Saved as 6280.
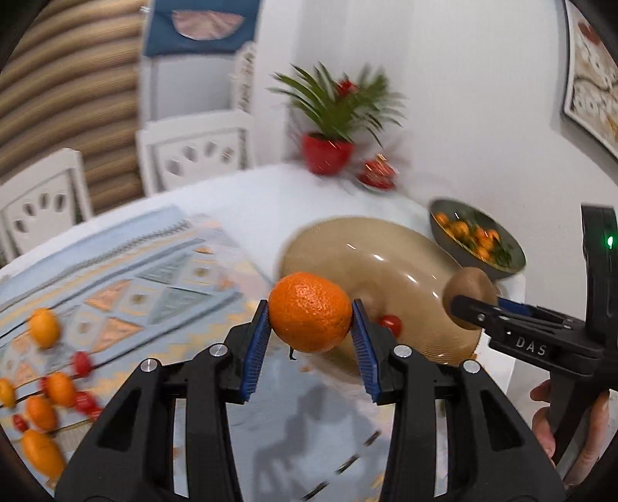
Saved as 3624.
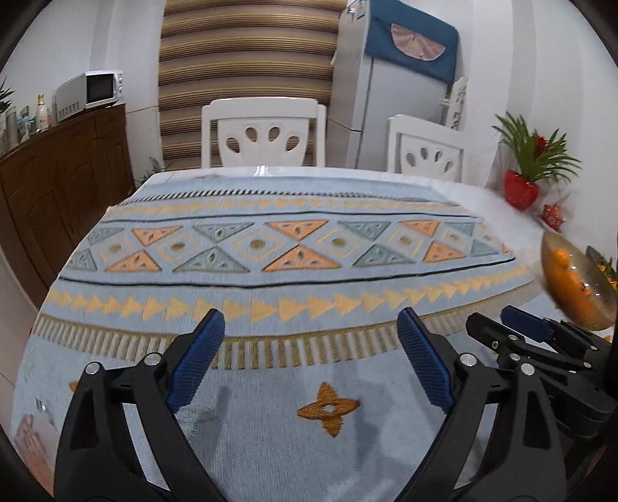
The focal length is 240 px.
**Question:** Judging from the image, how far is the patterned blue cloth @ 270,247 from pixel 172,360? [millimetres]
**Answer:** That's roughly 215 mm.

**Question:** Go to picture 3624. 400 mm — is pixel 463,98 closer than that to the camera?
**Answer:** nope

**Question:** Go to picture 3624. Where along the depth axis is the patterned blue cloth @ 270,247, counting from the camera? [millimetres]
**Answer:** 279 mm or so.

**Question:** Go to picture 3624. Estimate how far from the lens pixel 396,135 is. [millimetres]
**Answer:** Close to 657 mm.

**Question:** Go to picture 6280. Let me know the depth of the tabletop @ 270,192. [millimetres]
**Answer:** About 562 mm.

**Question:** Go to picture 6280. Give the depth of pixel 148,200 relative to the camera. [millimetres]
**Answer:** About 473 mm from the camera.

